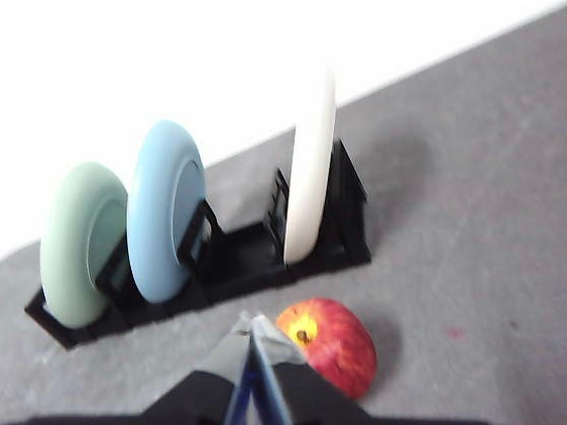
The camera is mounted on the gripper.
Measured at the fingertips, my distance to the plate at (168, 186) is 12.1 in.
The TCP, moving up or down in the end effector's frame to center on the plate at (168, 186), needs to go 1.3 in down.
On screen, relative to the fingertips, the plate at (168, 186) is higher.
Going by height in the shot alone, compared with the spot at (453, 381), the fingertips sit higher.
